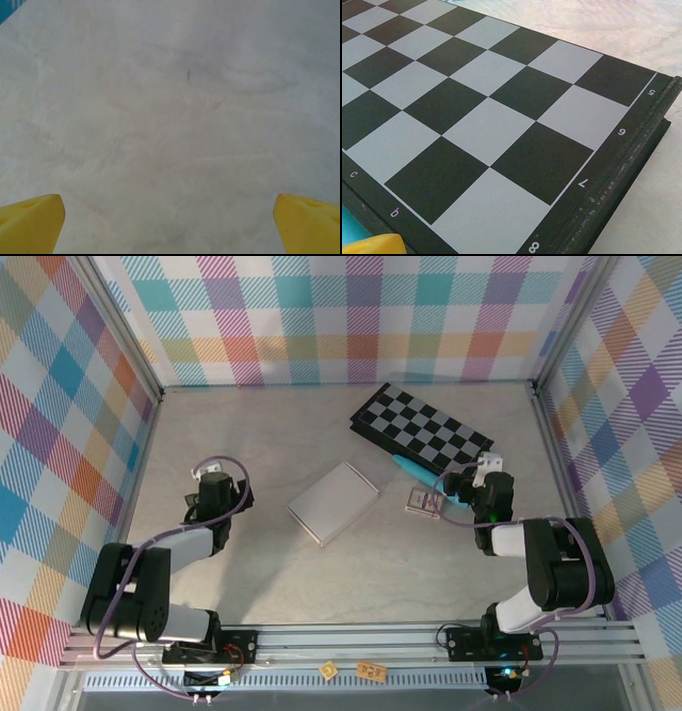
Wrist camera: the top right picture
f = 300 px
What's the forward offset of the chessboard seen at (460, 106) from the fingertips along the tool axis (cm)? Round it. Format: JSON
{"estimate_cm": 11}
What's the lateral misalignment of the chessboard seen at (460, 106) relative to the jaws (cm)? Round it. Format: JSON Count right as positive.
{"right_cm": -6}
